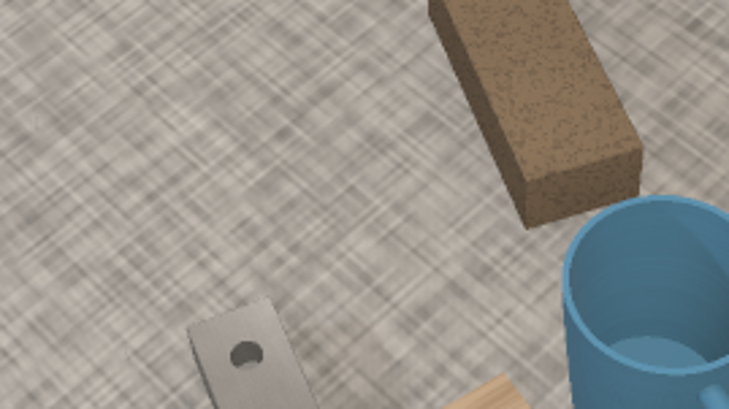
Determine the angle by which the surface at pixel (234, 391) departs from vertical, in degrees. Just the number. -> 90
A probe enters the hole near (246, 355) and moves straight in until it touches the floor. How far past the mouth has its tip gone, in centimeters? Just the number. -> 1.6
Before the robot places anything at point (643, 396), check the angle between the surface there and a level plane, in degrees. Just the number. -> 86
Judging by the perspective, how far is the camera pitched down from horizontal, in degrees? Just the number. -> 55
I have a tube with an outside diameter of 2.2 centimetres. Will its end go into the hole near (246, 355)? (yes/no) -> No
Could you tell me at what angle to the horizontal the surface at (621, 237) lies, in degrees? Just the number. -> 87
